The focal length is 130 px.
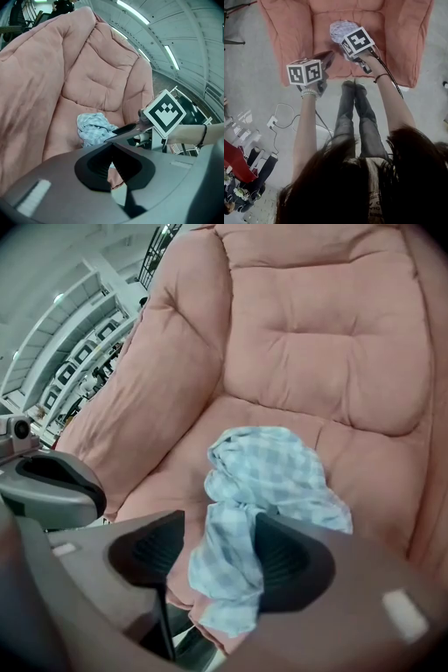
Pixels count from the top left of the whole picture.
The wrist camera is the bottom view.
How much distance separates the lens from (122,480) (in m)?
0.19

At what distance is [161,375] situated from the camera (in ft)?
0.62

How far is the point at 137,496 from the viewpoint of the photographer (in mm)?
203

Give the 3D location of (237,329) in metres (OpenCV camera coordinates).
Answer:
(0.030, -0.236, 0.211)

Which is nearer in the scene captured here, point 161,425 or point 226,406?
point 161,425

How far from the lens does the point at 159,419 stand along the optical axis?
0.663 ft

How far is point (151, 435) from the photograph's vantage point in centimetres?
20.0

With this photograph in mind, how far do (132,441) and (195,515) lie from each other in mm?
151

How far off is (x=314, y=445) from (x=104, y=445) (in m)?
0.32

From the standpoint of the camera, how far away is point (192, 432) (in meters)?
0.24

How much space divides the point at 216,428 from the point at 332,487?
8.09 inches

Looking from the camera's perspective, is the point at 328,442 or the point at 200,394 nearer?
the point at 328,442

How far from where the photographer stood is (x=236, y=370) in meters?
0.24

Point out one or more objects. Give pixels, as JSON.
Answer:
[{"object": "quilted backrest", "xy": [322, 338]}]

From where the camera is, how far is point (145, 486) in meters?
0.21

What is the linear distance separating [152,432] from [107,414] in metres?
0.08

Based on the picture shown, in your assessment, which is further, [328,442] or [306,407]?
[306,407]

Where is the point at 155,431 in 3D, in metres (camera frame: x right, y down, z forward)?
(-0.114, -0.027, 0.202)
